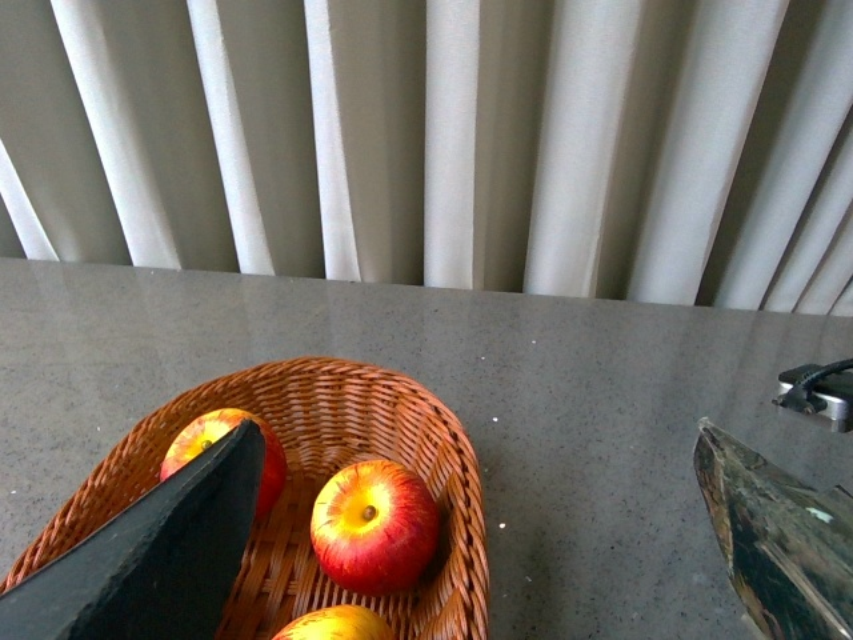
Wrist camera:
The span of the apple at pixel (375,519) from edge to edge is 69mm.
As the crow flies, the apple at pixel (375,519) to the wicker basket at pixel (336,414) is 143mm.
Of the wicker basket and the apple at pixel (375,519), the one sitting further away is the wicker basket.
